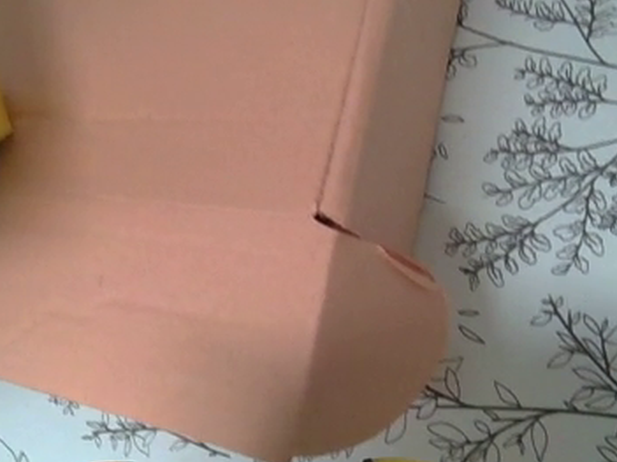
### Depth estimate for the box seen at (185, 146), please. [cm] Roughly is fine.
Maybe 13 cm.

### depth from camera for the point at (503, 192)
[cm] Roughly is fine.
Approximately 15 cm.

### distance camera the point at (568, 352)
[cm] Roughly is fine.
Close to 13 cm.

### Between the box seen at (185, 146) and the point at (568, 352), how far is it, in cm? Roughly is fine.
About 8 cm.

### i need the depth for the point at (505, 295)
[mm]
Maybe 142 mm.

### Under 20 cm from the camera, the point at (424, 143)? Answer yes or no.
Yes.

